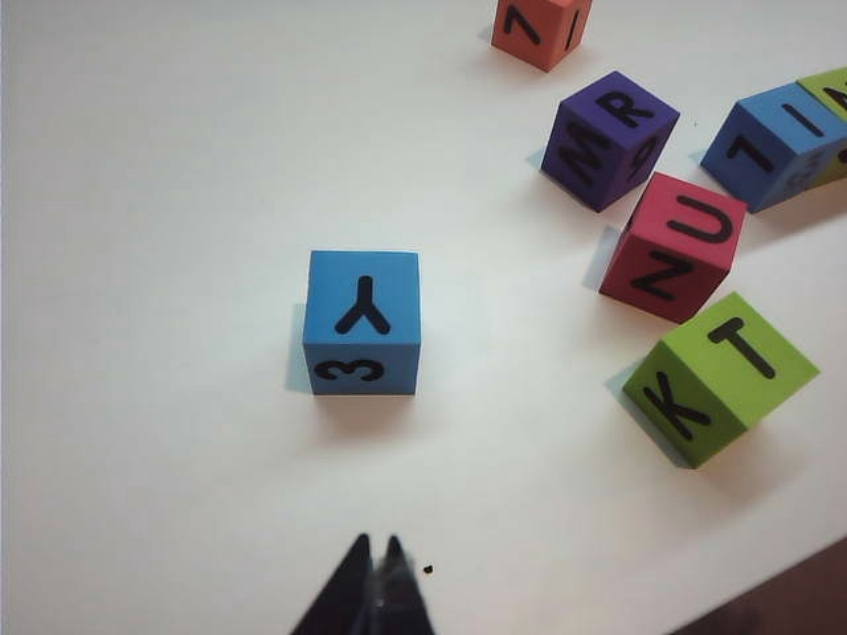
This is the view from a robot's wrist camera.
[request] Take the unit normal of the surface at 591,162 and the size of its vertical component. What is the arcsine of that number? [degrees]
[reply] about 2°
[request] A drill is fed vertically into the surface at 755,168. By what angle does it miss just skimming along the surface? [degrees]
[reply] about 1°
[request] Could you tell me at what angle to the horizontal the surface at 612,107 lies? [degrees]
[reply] about 1°
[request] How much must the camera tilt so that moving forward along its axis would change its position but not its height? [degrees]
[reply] about 57°
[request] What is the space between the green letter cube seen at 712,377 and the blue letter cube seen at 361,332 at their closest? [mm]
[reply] about 104 millimetres
